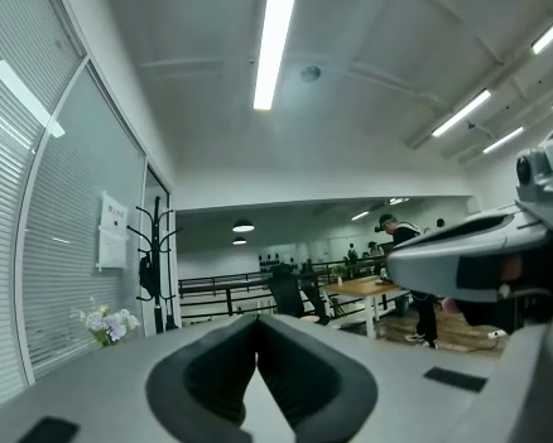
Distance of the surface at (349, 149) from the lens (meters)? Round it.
3.54 meters
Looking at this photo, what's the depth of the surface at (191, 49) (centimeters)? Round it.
164 centimeters
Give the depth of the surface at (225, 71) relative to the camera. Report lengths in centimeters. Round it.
205 centimeters
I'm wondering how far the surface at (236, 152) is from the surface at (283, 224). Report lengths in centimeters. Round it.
362 centimeters
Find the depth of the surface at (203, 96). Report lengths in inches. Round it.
92 inches
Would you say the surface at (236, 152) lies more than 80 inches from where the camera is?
Yes
